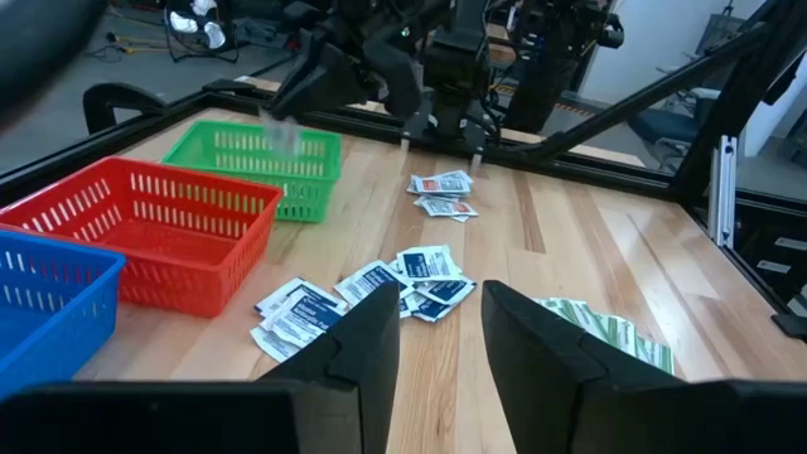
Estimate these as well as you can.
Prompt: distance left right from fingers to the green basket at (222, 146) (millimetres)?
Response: Left: 213mm.

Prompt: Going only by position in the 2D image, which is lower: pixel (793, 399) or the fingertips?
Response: Pixel (793, 399).

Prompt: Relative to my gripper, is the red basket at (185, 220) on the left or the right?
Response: Left.

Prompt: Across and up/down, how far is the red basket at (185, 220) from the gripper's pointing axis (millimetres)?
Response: Left: 205mm, then down: 58mm.

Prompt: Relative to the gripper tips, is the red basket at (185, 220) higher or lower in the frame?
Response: Higher.

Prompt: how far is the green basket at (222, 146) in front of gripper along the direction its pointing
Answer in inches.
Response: Approximately 13.9in.

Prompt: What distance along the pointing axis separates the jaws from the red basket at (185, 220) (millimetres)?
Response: Approximately 242mm.

